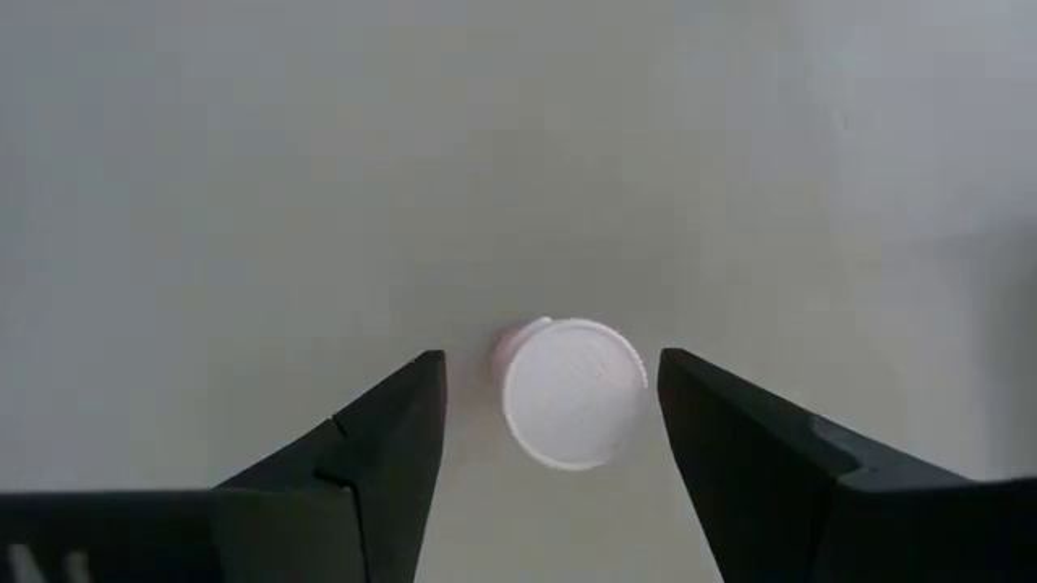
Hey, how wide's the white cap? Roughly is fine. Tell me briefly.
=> The true width of the white cap is 3 centimeters.
